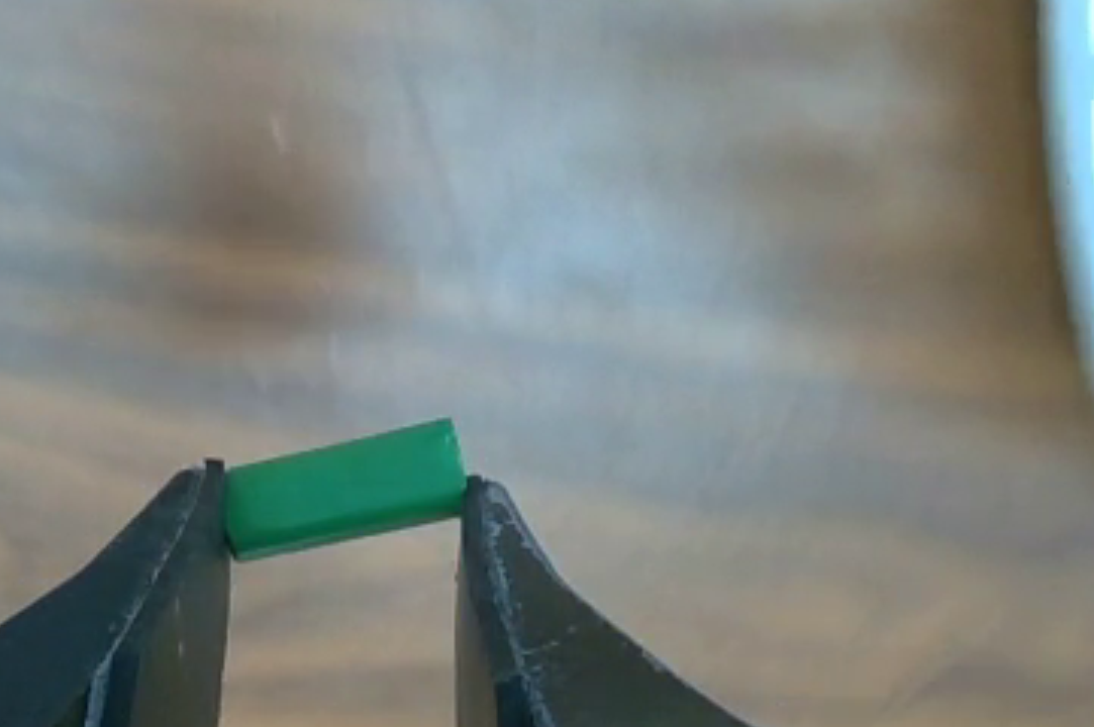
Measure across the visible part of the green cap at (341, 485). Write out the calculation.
True span ≈ 1.1 cm
Endpoints: (333, 446), (354, 538)
Apparent span = √((354 - 333)² + (538 - 446)²) = 94 px
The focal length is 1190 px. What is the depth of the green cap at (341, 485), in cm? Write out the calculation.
Distance = focal length · true span / apparent span = 1190 · 1.1 / 94 = 13.9 cm
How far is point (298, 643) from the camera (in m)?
0.221
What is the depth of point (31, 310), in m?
0.190
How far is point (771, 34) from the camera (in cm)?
19.1
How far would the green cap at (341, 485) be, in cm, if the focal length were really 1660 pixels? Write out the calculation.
Distance = focal length · true span / apparent span = 1660 · 1.1 / 94 = 19.4 cm
